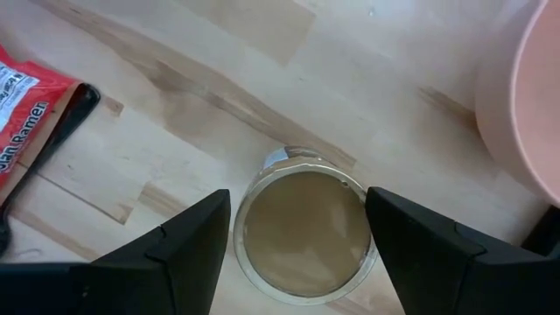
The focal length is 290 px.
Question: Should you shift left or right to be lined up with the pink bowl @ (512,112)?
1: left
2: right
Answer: 2

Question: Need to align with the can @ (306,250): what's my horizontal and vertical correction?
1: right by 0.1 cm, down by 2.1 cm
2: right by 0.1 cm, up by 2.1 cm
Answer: 1

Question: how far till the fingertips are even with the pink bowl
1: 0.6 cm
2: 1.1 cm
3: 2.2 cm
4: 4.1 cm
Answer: 4

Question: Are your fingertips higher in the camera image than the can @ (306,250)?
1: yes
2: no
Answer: 1

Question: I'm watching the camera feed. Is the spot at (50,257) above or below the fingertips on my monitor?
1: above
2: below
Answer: 2

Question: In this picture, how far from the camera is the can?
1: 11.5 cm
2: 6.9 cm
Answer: 1

